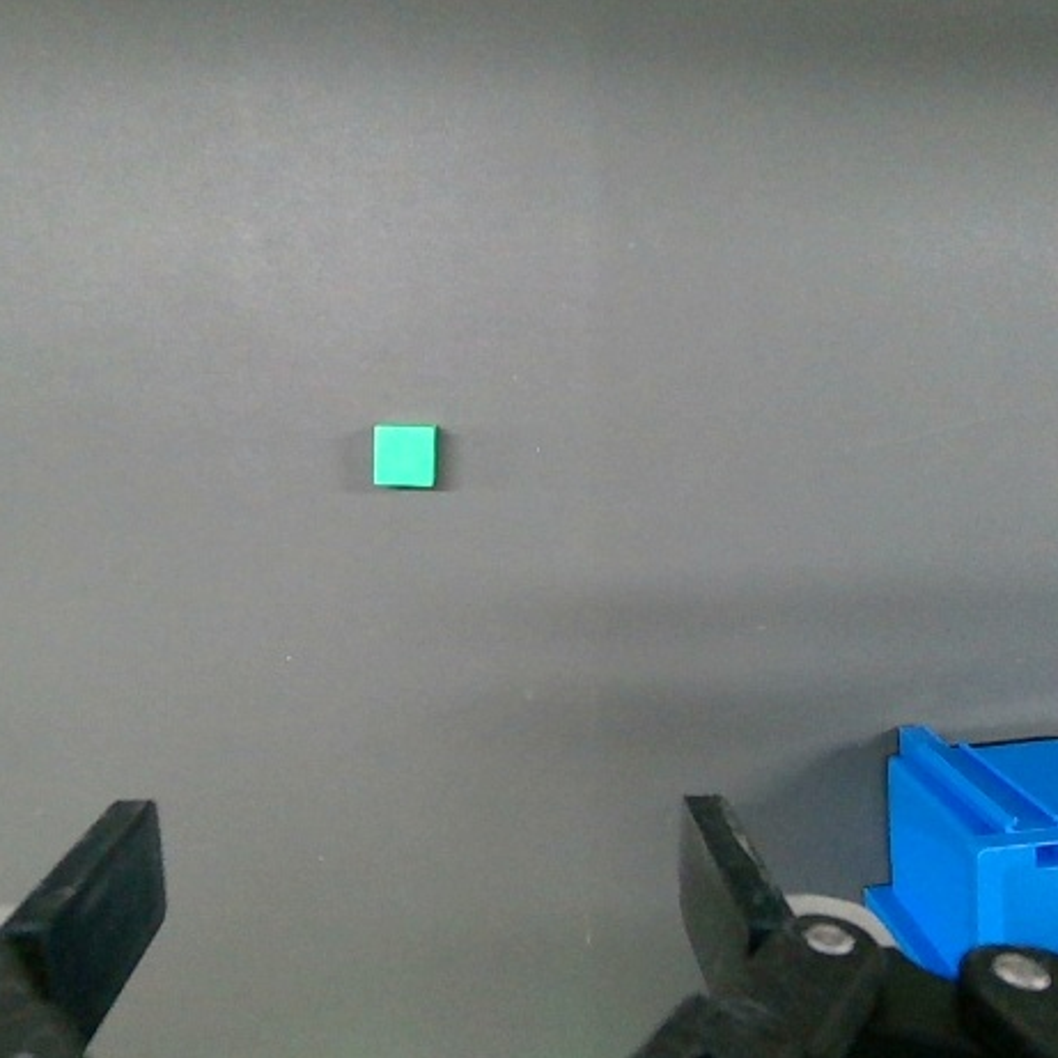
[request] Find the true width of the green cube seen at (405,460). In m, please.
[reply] To grasp the green cube seen at (405,460), the gripper must open about 0.036 m.
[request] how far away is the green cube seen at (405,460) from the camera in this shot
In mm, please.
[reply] The green cube seen at (405,460) appears at a camera distance of 530 mm.
